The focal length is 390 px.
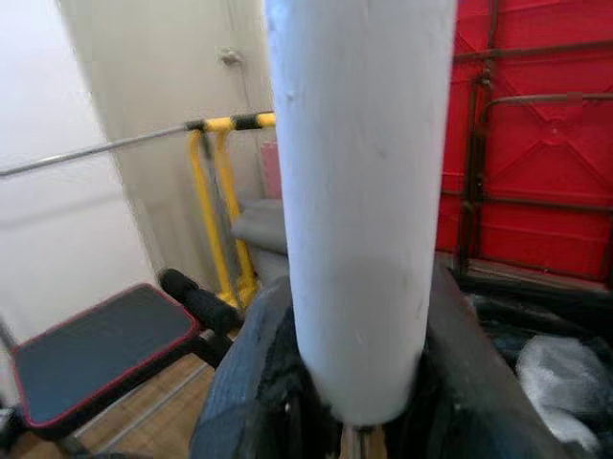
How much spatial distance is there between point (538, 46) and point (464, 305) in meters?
1.085

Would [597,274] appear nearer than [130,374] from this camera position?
No

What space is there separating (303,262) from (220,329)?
30.67 inches

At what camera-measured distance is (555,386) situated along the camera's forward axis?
79.2 cm

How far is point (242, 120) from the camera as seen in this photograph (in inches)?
45.80

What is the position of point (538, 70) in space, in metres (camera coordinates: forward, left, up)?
(0.931, -0.562, 0.374)

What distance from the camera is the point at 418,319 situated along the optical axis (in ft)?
0.202

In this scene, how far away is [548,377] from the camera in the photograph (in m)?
0.801

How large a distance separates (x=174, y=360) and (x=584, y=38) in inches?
44.09

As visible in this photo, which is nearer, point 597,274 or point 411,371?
point 411,371

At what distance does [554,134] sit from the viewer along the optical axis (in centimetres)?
95.9

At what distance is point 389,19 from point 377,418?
61 millimetres

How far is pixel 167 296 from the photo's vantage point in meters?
0.893

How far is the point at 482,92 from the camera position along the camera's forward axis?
101.4 centimetres

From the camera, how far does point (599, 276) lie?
1.012 m

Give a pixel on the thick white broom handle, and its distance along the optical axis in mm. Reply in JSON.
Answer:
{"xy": [359, 191], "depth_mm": 57}

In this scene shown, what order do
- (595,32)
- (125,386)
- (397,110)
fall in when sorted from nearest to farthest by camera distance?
(397,110) < (125,386) < (595,32)

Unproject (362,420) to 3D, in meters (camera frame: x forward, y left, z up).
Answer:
(0.064, -0.009, -0.033)
